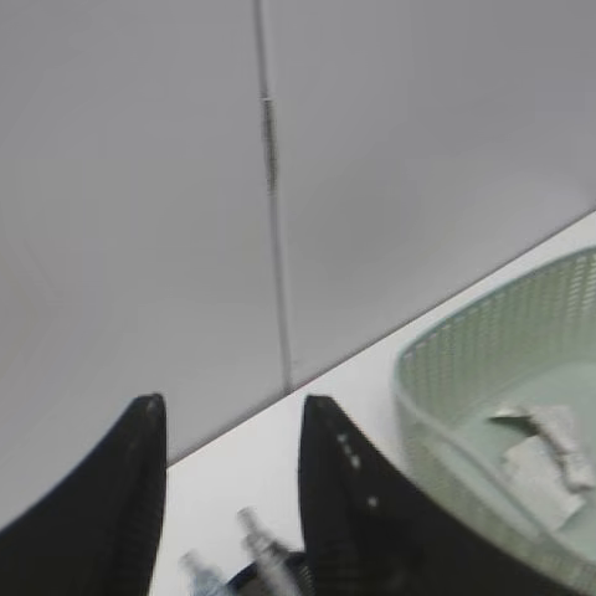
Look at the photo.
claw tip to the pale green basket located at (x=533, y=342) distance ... 35.7 centimetres
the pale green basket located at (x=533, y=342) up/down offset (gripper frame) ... down by 11.5 centimetres
